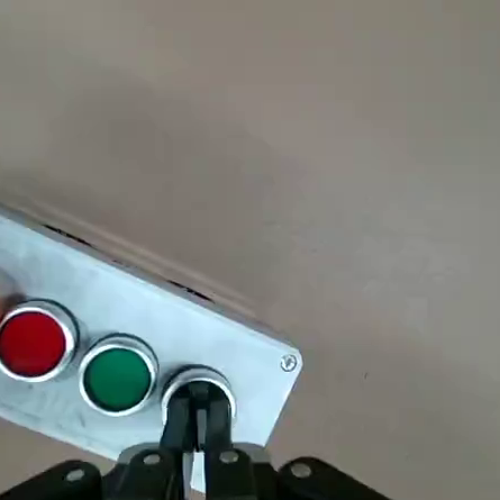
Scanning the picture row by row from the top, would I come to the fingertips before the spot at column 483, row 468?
yes
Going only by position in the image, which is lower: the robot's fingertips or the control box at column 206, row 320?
the robot's fingertips
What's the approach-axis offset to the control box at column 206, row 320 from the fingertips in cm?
2.0 centimetres
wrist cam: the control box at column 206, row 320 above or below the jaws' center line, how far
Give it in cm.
3.1 centimetres up
